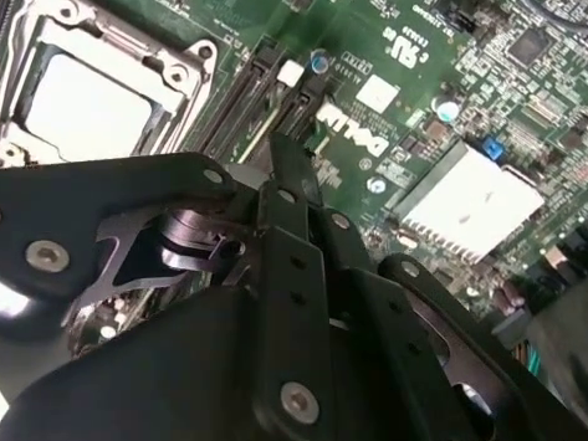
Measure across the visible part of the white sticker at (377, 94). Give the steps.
Actual size ≈ 1.3 cm
Edges: (364, 85), (390, 103)
Size in pixels = √((390 − 364)² + (103 − 85)²) = 32 px
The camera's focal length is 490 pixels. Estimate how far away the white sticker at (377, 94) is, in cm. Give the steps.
Distance from the camera = focal length × actual size / size in pixels = 490 × 1.3 / 32 = 19.9 cm
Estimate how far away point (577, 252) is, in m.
0.222
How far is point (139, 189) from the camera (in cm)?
10.2
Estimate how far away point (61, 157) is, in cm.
21.2
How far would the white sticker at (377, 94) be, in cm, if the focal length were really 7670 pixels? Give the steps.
Distance from the camera = focal length × actual size / size in pixels = 7670 × 1.3 / 32 = 311.6 cm
